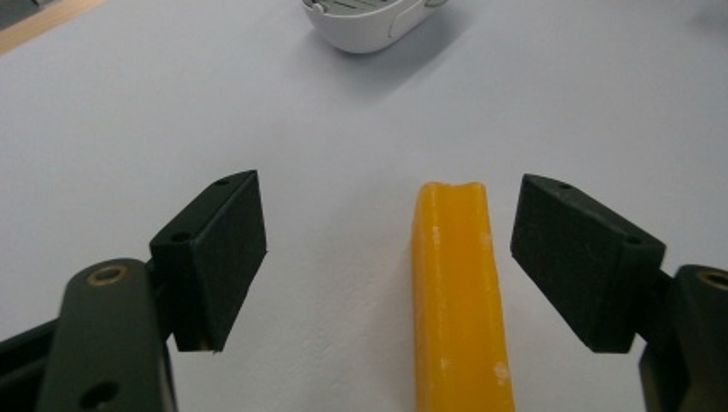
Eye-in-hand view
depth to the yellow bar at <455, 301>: 15 cm
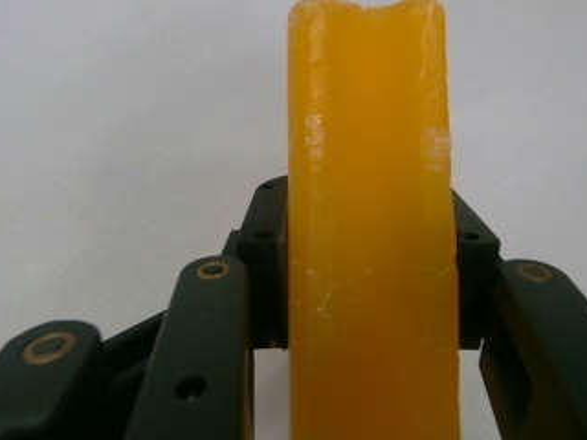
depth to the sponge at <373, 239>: 8 cm
